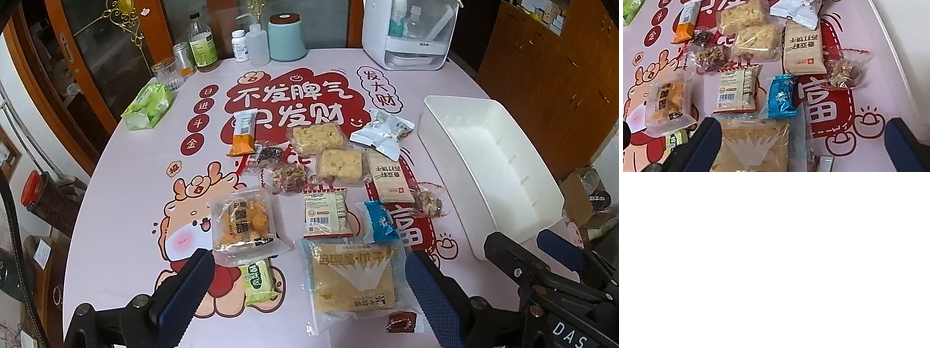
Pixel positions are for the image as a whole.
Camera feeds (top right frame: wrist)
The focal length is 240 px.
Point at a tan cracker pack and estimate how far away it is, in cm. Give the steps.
Pixel: (804, 50)
Opposite edges: (783, 48), (822, 46)
Apparent size = sqrt((822 - 783)^2 + (48 - 46)^2) = 39 px
Physical size: about 6.0 cm
Distance from the camera = focal length * physical size / apparent size = 240 * 6.0 / 39 = 36.9 cm
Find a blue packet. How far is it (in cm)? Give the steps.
Pixel: (783, 97)
Opposite edges: (767, 96), (792, 96)
Apparent size = 792 - 767 = 25 px
Physical size: about 3.5 cm
Distance from the camera = focal length * physical size / apparent size = 240 * 3.5 / 25 = 33.6 cm
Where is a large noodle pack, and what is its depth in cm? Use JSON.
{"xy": [753, 153], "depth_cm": 27.8}
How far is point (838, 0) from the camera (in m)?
0.440
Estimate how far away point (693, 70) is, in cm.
41.1
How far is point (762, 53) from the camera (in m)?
0.372
